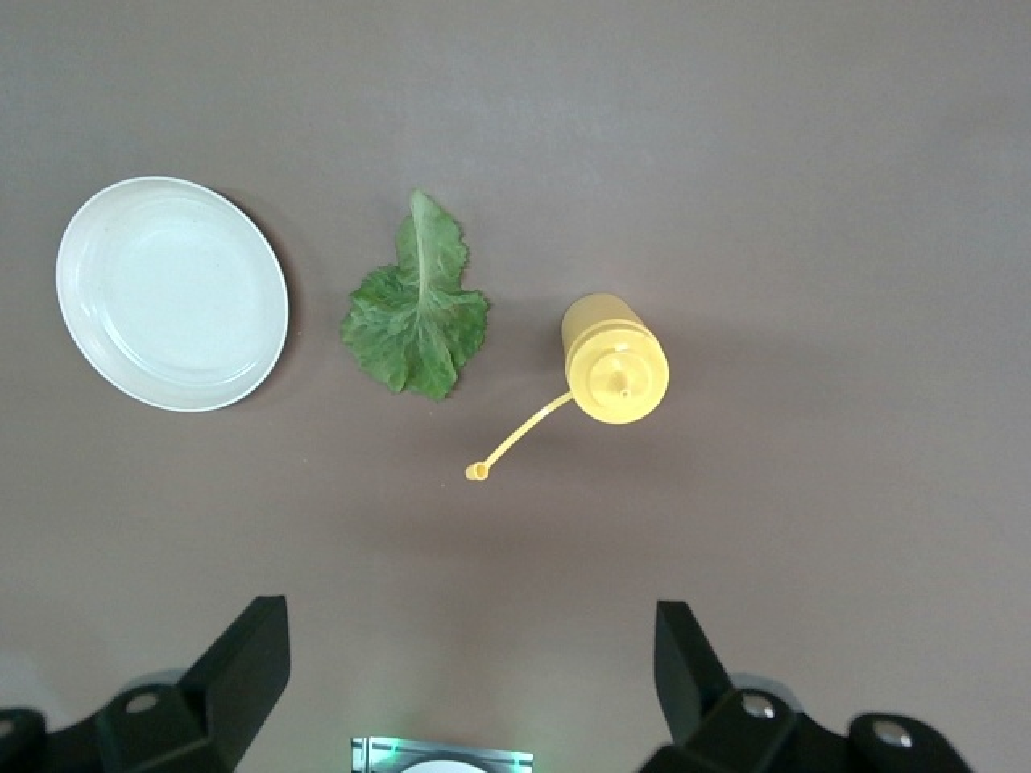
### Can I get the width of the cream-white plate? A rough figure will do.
203 millimetres

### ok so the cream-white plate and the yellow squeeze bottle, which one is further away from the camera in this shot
The cream-white plate

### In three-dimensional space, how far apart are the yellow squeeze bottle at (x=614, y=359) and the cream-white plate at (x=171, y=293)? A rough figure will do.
405 millimetres

